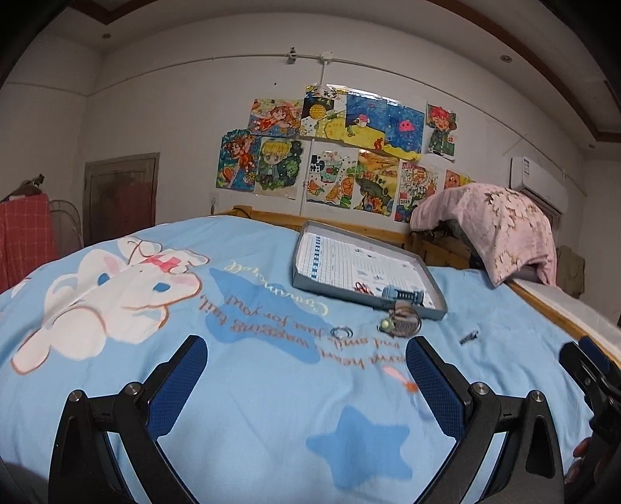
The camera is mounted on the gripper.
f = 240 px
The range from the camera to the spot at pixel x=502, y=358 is 28.5 cm.
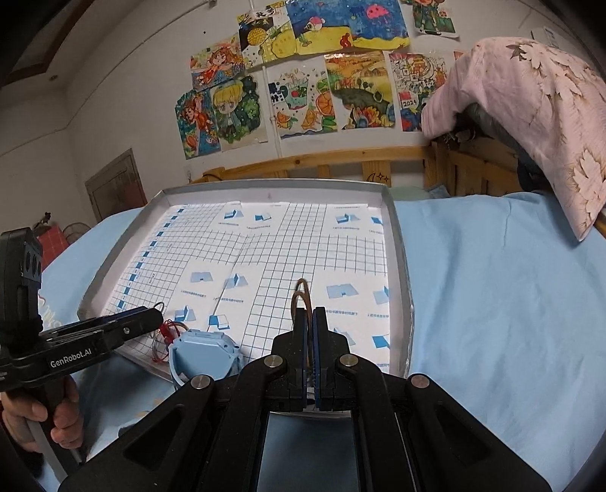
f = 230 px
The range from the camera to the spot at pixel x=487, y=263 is 17.8 cm.
